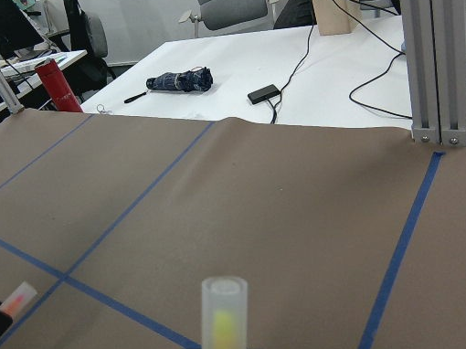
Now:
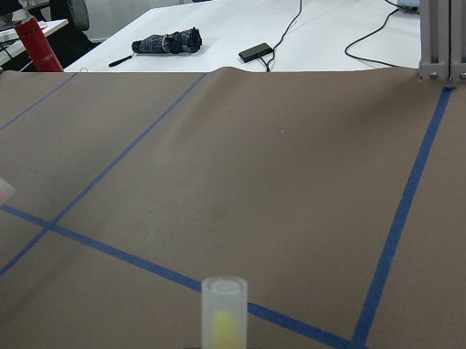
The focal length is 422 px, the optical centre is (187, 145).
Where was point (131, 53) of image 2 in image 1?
[145, 89]
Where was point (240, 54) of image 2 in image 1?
[249, 95]
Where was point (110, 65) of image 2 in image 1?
[125, 101]
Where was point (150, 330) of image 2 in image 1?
out of view
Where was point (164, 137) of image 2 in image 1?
[172, 189]
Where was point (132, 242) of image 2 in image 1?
[139, 299]
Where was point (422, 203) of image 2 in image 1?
[407, 274]
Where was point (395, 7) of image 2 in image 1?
[398, 52]
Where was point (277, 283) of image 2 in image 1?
out of view
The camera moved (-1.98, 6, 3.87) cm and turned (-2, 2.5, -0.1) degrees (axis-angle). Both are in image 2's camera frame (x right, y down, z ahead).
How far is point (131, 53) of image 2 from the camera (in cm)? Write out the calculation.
Match in image 1: (145, 89)
Lens distortion: small
Corrected for the turn = (145, 89) rotated by (2, -2.5, 0.1) degrees = (126, 74)
Parallax in y = 74 - 53 = 21 px
Pixels from centre = 74 - 145 = -71 px
Depth = (focal length * move down - pixels from centre * move ahead) / parallax = (422 * 6 - (-71) * 3.87) / 21 = (2532 - (-274.77)) / 21 = 2806.77 / 21 = 133.7 cm
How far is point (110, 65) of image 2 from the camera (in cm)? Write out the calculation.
Match in image 1: (125, 101)
Lens distortion: small
Corrected for the turn = (125, 101) rotated by (2, -2.5, 0.1) degrees = (106, 86)
Parallax in y = 86 - 65 = 21 px
Pixels from centre = 86 - 145 = -59 px
Depth = (focal length * move down - pixels from centre * move ahead) / parallax = (422 * 6 - (-59) * 3.87) / 21 = (2532 - (-228.33)) / 21 = 2760.33 / 21 = 131.4 cm
